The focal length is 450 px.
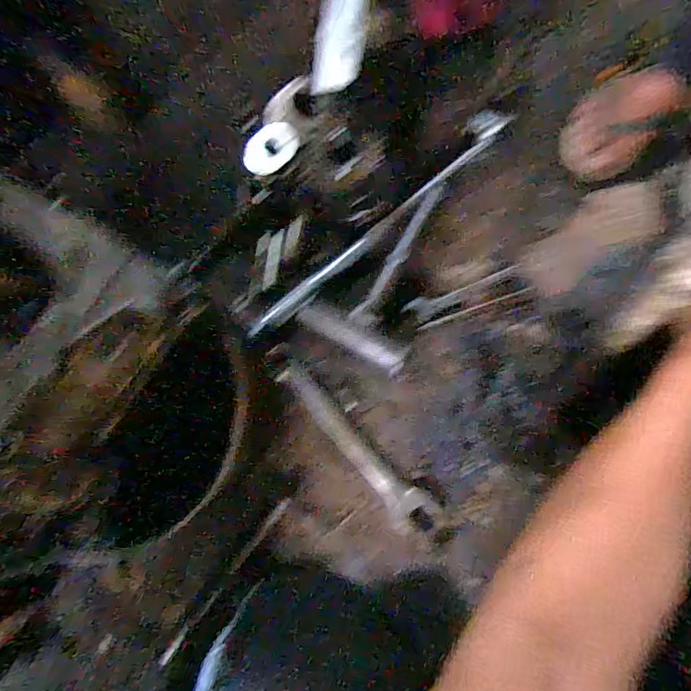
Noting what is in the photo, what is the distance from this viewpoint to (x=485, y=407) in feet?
1.954

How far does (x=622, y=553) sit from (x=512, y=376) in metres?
0.346

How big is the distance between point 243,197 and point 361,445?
0.372 metres

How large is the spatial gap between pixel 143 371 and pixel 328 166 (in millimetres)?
358

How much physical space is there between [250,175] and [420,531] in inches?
20.63

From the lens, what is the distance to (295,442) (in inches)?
23.22

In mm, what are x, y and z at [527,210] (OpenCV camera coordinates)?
(249, -185, 614)

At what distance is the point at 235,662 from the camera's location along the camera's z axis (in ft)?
1.641

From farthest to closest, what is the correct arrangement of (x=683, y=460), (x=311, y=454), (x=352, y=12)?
(x=311, y=454), (x=352, y=12), (x=683, y=460)

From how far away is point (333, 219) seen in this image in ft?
1.977

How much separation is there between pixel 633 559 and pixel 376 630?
14.72 inches

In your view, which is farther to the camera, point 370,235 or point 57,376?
point 370,235

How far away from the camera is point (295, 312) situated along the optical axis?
609mm

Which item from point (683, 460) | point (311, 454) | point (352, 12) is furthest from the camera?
point (311, 454)

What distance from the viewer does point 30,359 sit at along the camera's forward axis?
0.241 meters

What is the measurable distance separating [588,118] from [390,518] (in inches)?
24.23

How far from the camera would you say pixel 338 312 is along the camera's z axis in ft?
1.983

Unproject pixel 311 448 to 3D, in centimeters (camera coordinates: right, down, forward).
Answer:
(-4.5, 13.6, 59.1)

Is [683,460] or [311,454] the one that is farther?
[311,454]

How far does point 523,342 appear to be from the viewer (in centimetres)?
59.5

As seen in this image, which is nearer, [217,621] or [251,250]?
[217,621]

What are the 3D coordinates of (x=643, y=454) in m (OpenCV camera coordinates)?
(0.188, 0.069, 0.283)

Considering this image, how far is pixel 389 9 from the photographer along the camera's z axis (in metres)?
0.576
